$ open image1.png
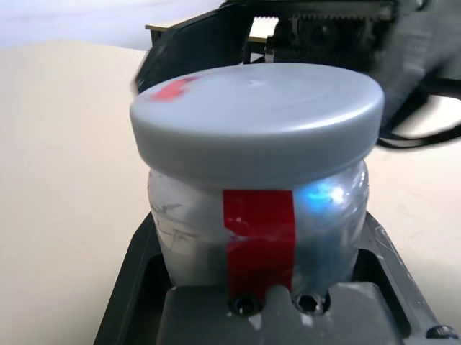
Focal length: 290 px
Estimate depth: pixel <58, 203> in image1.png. 26.4 centimeters
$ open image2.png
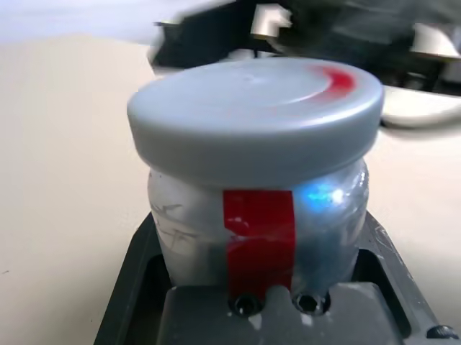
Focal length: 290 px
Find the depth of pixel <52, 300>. 18.7 centimeters
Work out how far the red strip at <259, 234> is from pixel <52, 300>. 19.0 centimeters
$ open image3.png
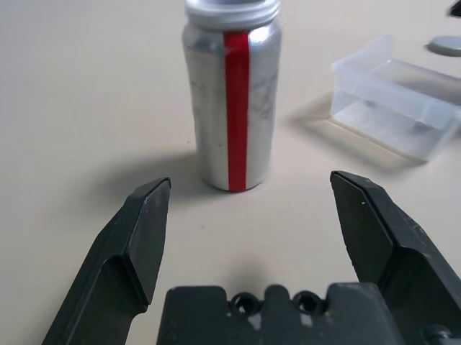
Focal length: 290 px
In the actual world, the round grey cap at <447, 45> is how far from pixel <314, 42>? 16.1 centimeters
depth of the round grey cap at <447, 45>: 35.4 centimeters
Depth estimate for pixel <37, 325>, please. 13.3 centimeters
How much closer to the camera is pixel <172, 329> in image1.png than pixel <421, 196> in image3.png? 13.5 centimeters
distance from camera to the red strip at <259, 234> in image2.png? 6.2 centimeters
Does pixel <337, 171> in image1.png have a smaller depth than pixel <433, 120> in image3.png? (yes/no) Yes
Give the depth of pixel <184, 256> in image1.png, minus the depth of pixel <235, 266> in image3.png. -8.4 centimeters
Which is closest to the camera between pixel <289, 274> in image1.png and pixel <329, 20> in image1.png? Pixel <289, 274> in image1.png
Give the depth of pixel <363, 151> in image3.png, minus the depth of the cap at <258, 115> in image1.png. 16.6 centimeters
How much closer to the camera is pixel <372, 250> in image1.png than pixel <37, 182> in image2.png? 20.3 centimeters
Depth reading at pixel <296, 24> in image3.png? 43.9 centimeters
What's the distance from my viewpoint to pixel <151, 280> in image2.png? 7.7 centimeters
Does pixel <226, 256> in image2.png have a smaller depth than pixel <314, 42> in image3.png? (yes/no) Yes
